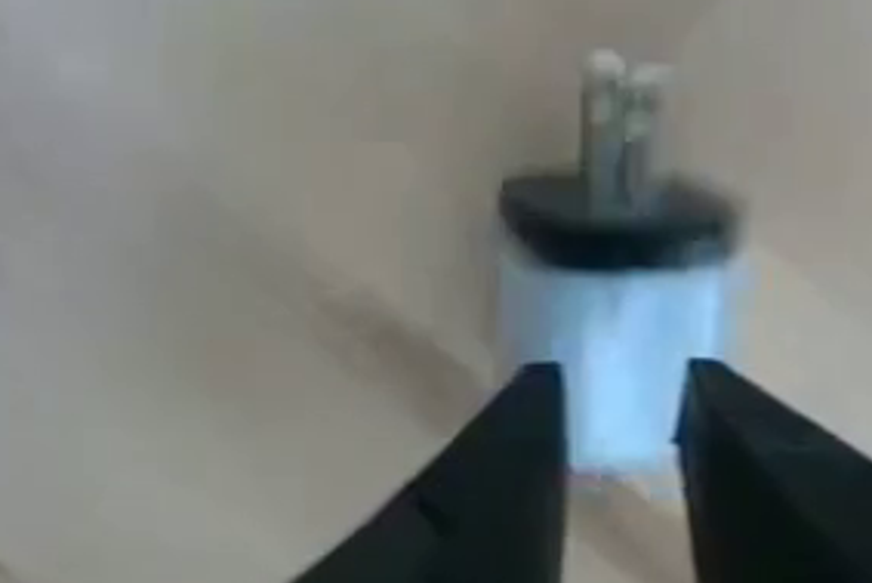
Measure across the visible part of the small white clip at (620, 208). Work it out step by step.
Actual size ≈ 6.0 cm
Edge pixels: (620, 57), (620, 473)
Apparent size = 473 − 57 = 416 px
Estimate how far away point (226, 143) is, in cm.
15.0
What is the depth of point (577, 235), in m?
0.128
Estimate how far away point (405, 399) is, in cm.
16.3
